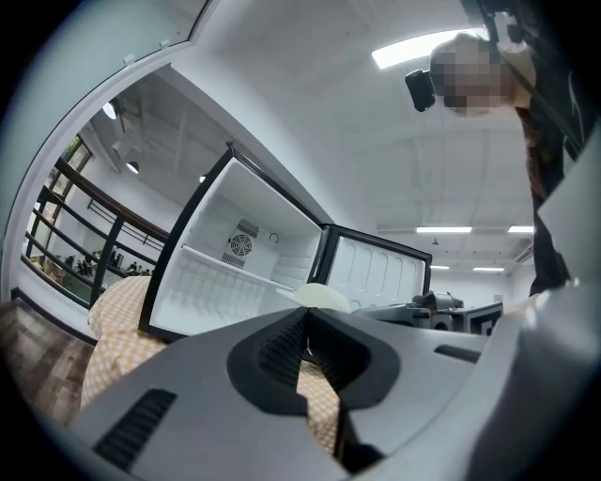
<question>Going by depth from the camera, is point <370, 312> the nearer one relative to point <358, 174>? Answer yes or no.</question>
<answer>yes</answer>
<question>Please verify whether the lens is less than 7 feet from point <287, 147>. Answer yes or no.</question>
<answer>yes</answer>
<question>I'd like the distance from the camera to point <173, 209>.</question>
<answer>9.6 feet</answer>
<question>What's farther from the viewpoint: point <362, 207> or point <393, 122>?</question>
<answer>point <362, 207></answer>
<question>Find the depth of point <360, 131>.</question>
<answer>6.9 feet</answer>
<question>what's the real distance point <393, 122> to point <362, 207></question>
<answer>6.5 feet</answer>
